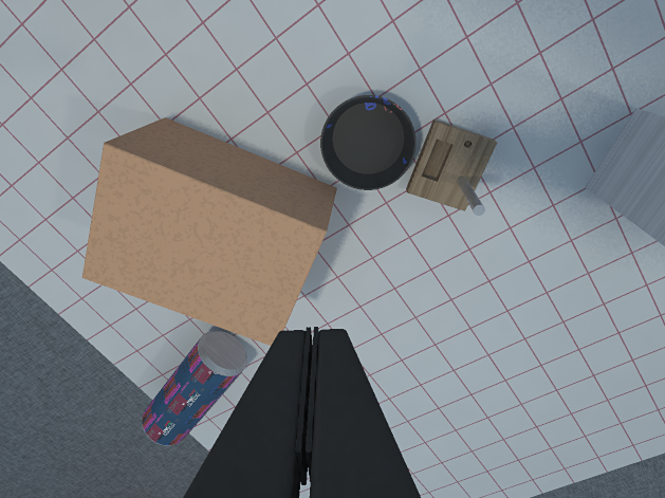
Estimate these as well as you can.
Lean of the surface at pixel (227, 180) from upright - 0°
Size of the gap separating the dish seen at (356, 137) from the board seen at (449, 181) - 1 centimeter
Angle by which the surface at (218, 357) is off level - 89°
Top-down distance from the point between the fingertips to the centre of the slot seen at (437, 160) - 7 centimeters
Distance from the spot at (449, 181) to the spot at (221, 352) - 27 centimeters
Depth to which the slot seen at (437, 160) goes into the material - 1 centimeter
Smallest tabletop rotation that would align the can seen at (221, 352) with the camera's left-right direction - 54°
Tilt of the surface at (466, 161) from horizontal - 0°
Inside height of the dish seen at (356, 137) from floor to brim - 2 centimeters
